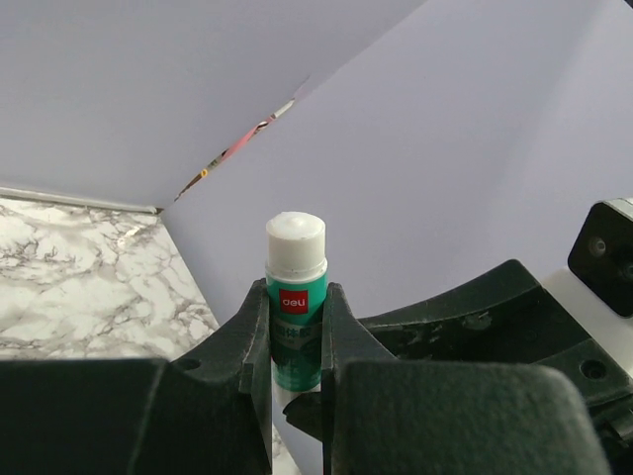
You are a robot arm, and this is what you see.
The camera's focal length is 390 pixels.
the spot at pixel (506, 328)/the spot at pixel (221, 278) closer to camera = spot at pixel (506, 328)
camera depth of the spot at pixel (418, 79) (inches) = 29.6
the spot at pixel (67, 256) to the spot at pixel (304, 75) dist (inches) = 21.7
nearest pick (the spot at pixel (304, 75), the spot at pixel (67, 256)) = spot at pixel (67, 256)
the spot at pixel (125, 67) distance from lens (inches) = 20.9
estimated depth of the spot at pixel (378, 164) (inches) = 30.3
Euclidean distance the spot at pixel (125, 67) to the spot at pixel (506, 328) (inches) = 22.6
